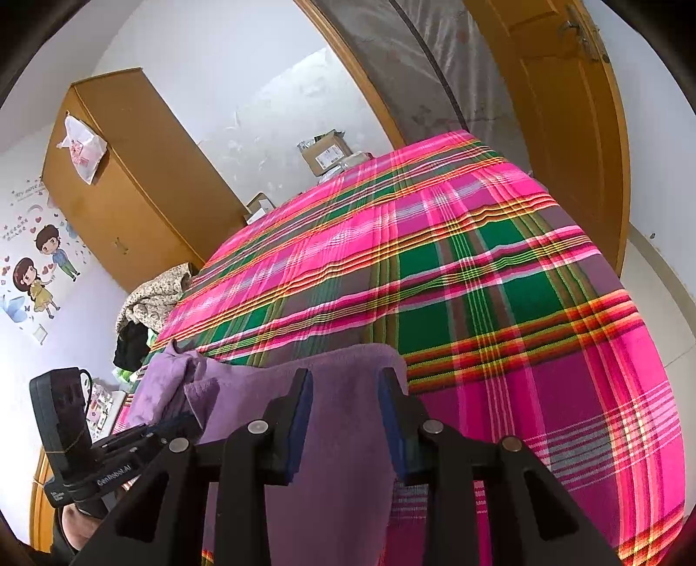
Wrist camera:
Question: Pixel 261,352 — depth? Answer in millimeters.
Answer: 261 mm

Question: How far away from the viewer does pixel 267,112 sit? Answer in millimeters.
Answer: 1098 mm

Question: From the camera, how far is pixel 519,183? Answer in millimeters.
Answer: 226 mm

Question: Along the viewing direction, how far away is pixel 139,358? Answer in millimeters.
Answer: 876 mm

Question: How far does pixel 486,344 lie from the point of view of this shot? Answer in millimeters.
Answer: 145 mm

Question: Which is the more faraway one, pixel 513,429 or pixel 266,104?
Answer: pixel 266,104

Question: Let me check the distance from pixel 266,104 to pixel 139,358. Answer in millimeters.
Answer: 1374 mm

